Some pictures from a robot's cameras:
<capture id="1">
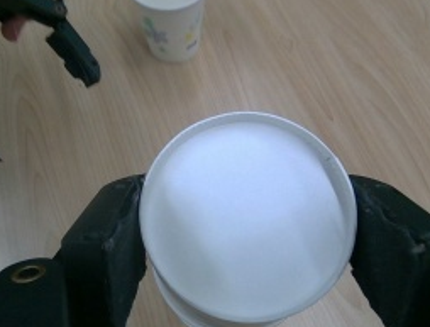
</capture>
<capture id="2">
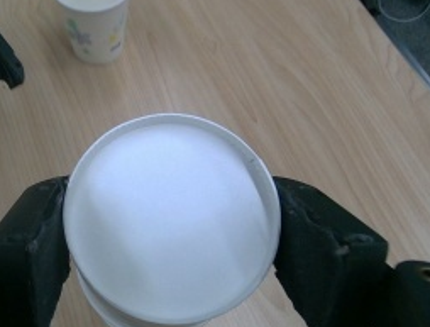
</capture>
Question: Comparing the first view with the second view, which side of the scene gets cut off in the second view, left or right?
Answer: left

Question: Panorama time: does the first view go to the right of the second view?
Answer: no

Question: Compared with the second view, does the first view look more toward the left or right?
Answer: left

